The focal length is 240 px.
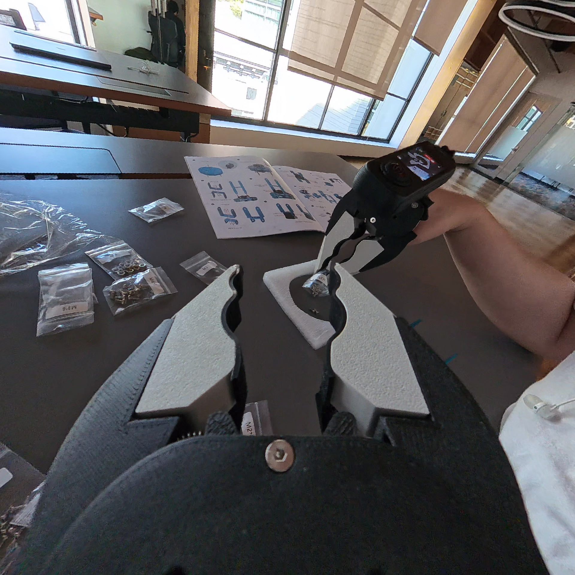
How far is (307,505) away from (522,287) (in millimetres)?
384

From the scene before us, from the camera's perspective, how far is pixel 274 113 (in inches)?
147.50

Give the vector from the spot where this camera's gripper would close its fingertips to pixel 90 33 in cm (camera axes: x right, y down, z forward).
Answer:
(-154.9, -199.1, 174.9)

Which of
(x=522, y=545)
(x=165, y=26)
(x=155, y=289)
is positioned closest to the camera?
(x=522, y=545)

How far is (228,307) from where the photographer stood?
0.099m

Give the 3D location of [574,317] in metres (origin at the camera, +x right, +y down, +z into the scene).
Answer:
(0.354, 0.037, 0.298)

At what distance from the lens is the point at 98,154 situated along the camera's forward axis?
421 millimetres

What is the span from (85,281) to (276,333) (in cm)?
19.7

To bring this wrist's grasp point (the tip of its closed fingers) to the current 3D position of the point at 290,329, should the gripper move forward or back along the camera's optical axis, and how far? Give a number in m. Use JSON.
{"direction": "forward", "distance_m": 0.122}

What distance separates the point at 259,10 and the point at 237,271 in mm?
4190

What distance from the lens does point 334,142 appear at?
4.482 metres

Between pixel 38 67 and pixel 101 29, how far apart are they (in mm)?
2548

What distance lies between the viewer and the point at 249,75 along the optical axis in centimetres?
320.0

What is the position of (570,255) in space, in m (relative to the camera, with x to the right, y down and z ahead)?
(5.189, -0.584, 4.416)

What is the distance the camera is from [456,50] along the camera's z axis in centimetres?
445.9

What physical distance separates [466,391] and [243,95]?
4281 millimetres

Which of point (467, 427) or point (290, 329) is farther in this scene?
point (290, 329)

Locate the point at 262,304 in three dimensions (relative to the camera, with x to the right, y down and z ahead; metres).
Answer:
(-0.030, 0.020, 0.290)

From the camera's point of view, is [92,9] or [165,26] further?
[165,26]

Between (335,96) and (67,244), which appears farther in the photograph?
(335,96)

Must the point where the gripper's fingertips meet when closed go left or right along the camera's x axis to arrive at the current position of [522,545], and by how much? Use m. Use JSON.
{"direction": "right", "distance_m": 0.041}

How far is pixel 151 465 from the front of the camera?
49 millimetres

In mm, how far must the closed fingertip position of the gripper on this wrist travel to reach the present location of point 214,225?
258

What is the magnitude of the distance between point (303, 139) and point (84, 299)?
14.966ft

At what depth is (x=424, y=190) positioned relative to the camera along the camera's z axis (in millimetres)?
196

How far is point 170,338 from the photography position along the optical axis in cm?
8.4

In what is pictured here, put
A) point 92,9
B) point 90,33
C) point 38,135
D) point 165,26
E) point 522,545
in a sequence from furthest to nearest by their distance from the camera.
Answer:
point 165,26 → point 92,9 → point 90,33 → point 38,135 → point 522,545
